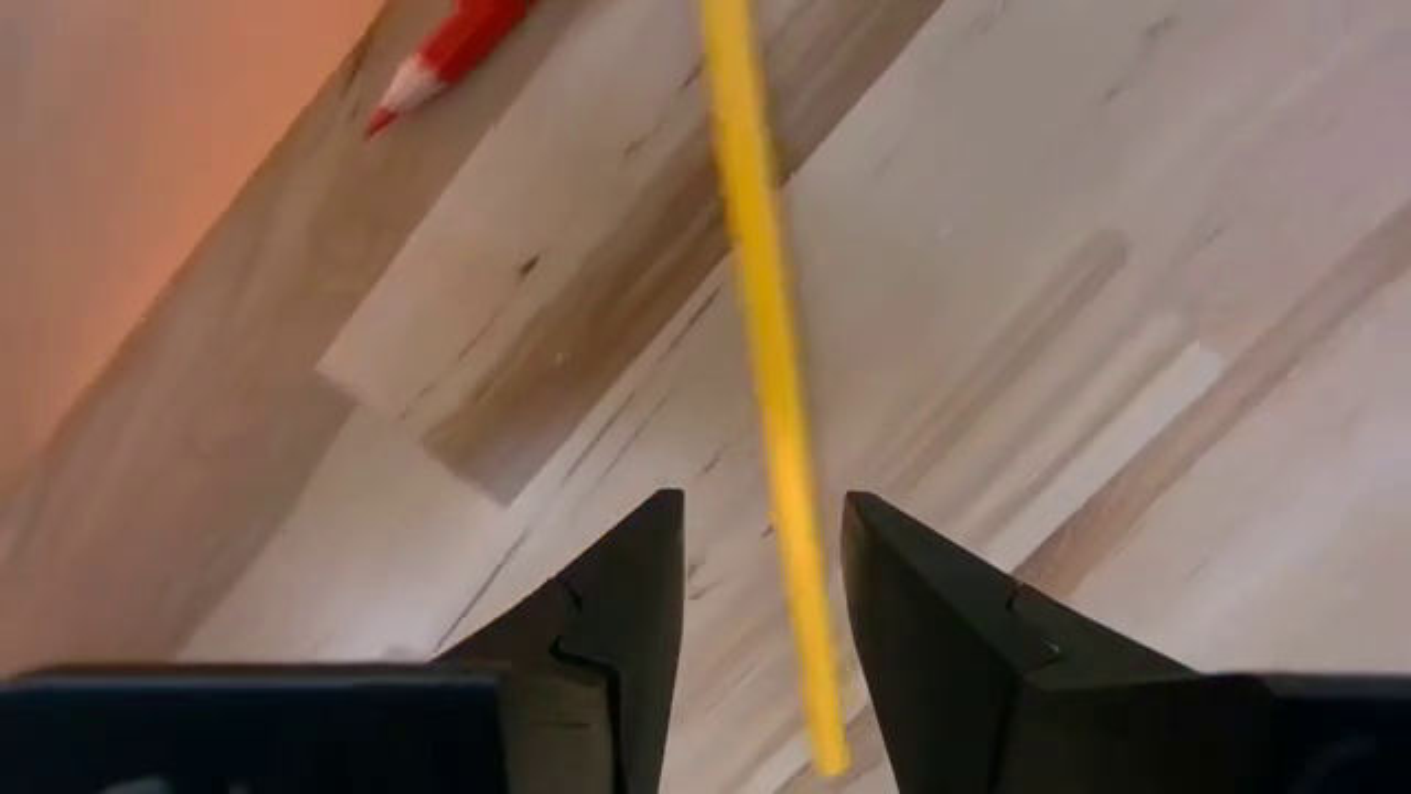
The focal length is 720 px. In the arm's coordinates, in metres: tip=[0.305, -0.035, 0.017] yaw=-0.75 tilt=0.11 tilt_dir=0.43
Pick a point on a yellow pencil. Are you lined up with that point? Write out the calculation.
Yellow pencil: pixel (759, 331)
Where the gripper would land: (757, 464)
Error right in the picture ≈ 0.000 m
Error up in the picture ≈ 0.026 m
Picture right, in the arm's axes = (cos(yaw), sin(yaw)) = (cos(-0.75), sin(-0.75)) = (0.732, -0.682)
Picture up, in the arm's axes = (-sin(yaw), cos(yaw)) = (0.682, 0.732)
Move = error right · picture right + error up · picture up = 0.000 · (0.732, -0.682) + 0.026 · (0.682, 0.732) = (0.018, 0.019) m
Target = tip + move = (0.305, -0.035) + (0.018, 0.019) = (0.323, -0.016) m
Distance to move = √(0.018² + 0.019²) = 0.026 m
Lined up (within 0.02 m)? 0.026 ≥ 0.02, so no
